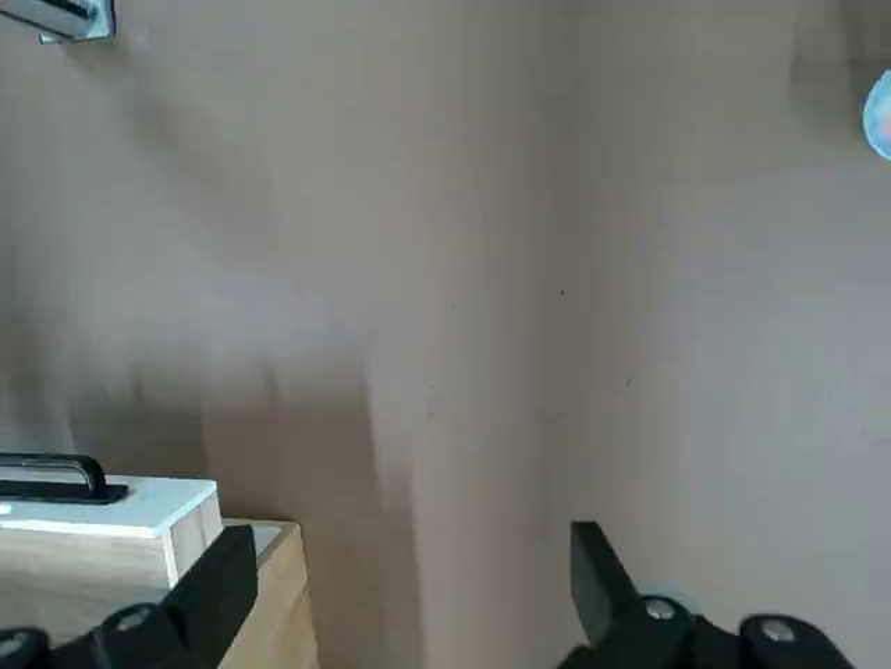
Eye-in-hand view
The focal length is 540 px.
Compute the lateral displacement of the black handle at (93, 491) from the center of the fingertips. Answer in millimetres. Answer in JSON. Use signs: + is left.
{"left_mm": 288}
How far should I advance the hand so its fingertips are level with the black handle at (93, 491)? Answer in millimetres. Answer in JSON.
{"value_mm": 280}
